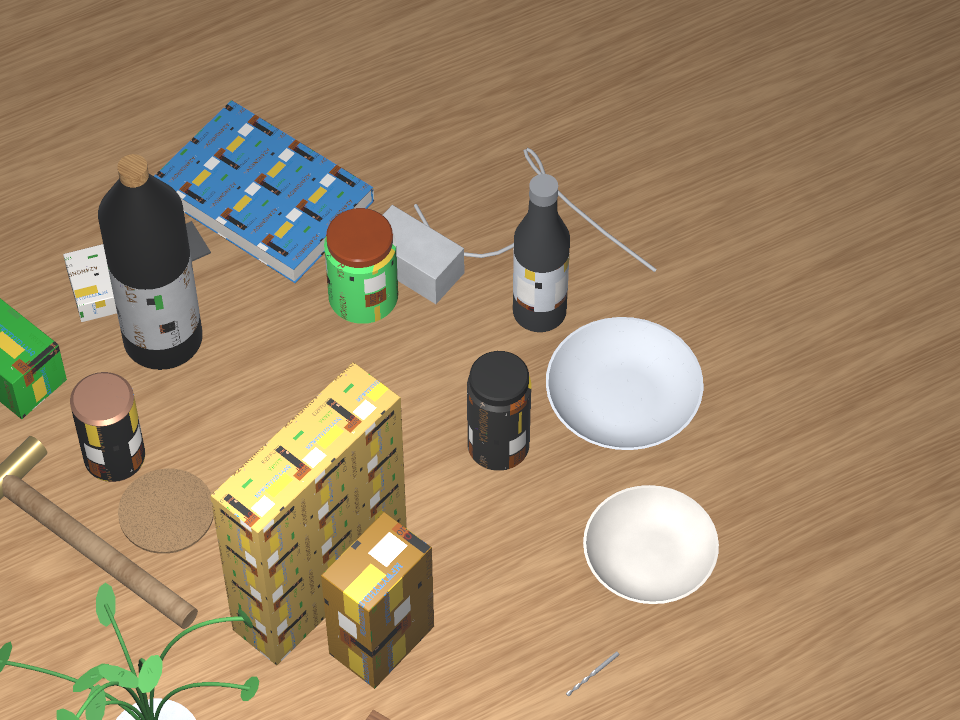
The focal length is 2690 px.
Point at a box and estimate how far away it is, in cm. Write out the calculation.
Position in the image: (424, 256)
Edges: (400, 281), (432, 229)
Span in the image = √((432 - 400)² + (281 - 229)²) = 61 px
Real span ≈ 6.8 cm
Distance from the camera = focal length × real span / span in the image = 2690 × 6.8 / 61 = 299.9 cm
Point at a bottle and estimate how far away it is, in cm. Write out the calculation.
Position in the image: (541, 260)
Edges: (514, 252), (569, 254)
Span in the image = √((569 - 514)² + (254 - 252)²) = 55 px
Real span ≈ 5.9 cm
Distance from the camera = focal length × real span / span in the image = 2690 × 5.9 / 55 = 288.6 cm
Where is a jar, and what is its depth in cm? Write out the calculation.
Position in the image: (498, 410)
Edges: (467, 411), (530, 411)
Span in the image = 530 - 467 = 63 px
Real span ≈ 6.5 cm
Distance from the camera = focal length × real span / span in the image = 2690 × 6.5 / 63 = 277.5 cm
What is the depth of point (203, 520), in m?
2.839
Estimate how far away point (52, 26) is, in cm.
321.1
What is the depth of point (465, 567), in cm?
281.3
